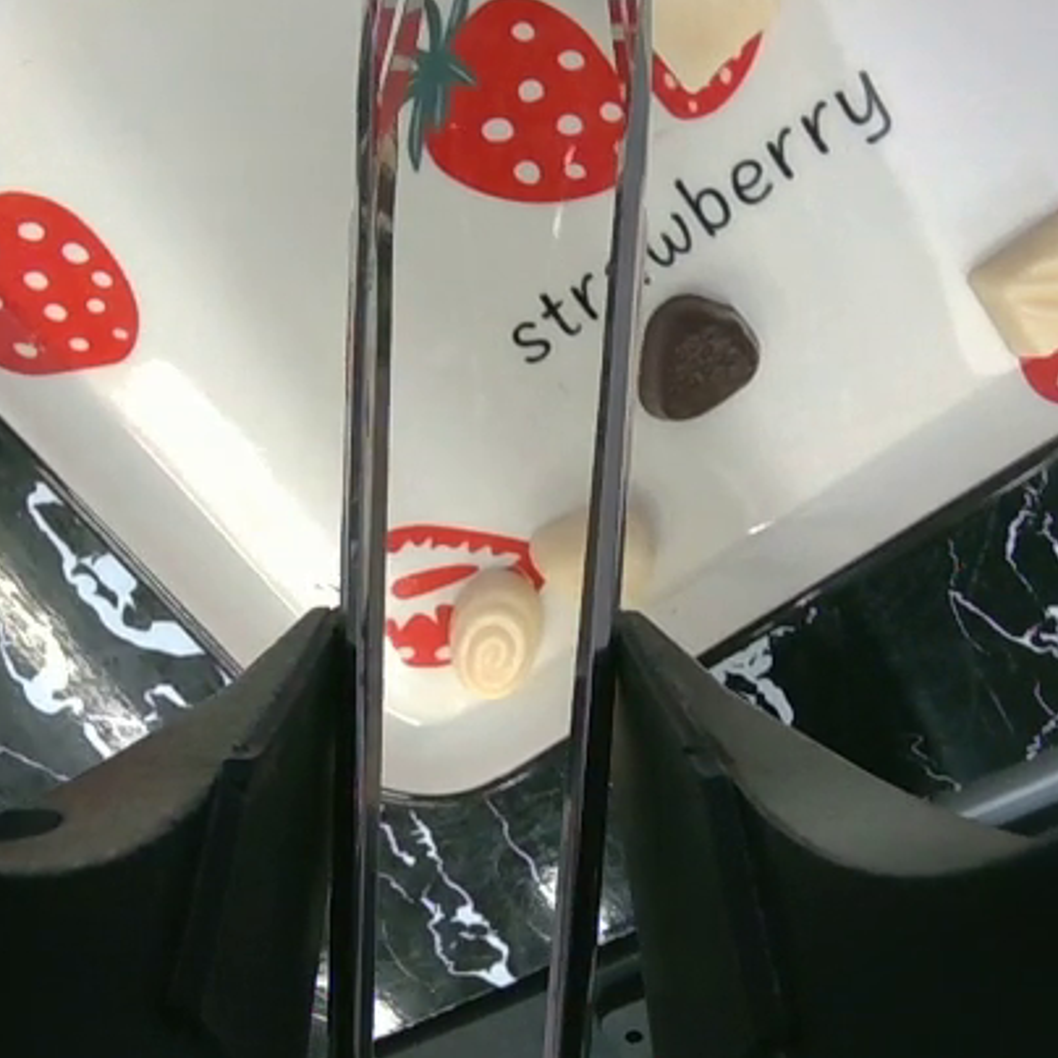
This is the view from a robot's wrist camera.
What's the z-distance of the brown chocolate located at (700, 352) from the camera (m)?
0.255 m.
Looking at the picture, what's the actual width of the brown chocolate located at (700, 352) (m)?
0.031 m.
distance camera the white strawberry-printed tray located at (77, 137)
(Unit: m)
0.255 m.
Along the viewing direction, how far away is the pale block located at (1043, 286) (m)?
0.248 m.
